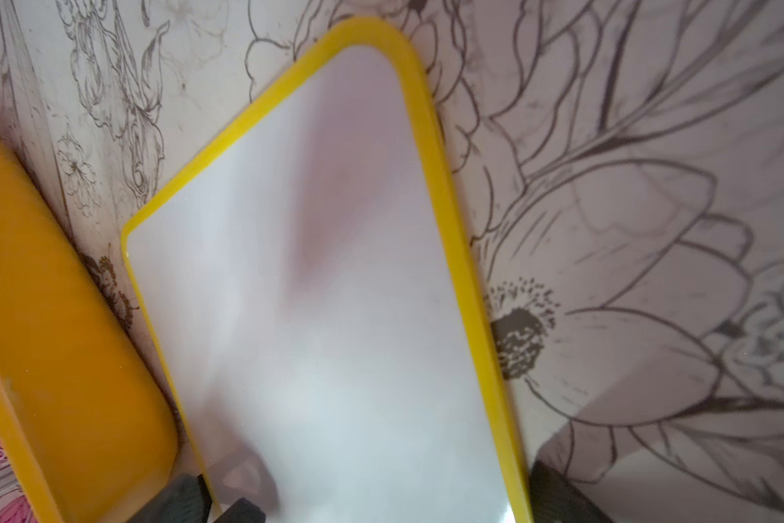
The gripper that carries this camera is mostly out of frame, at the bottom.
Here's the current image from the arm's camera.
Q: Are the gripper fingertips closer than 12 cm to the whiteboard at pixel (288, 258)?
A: yes
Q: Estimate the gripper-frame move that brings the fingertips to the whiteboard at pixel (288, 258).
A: left 3.0 cm / up 4.2 cm / forward 6.1 cm
